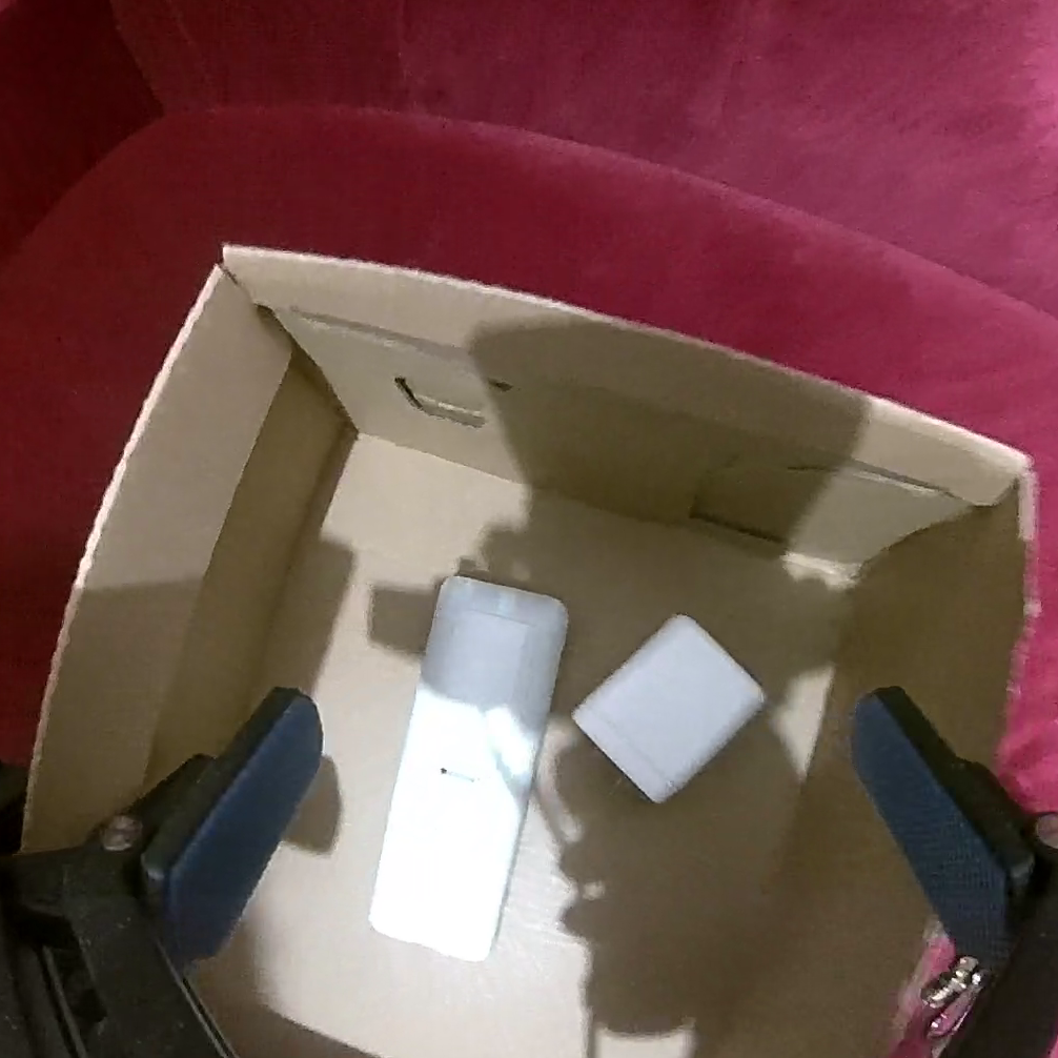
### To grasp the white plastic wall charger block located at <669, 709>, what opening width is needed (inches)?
1.9 in

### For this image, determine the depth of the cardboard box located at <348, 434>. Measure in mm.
247 mm

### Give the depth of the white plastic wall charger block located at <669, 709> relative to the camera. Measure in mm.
193 mm

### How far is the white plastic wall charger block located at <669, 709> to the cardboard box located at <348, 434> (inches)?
6.3 in

